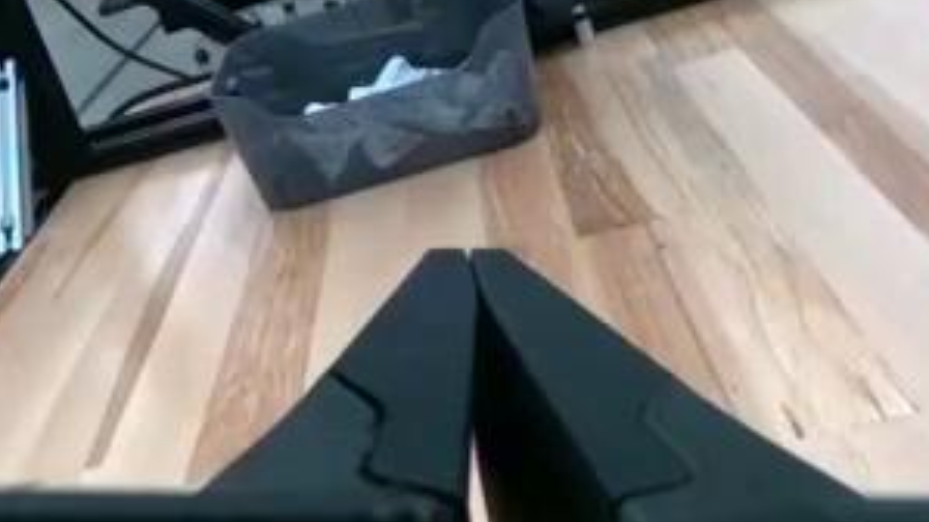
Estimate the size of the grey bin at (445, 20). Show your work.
Physical size ≈ 18.7 cm
Opposite edges: (227, 132), (528, 44)
Apparent size = √((528 - 227)² + (132 - 44)²) = 314 px
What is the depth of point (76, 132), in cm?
81.1
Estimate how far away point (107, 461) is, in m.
0.436
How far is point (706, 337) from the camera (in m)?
0.387
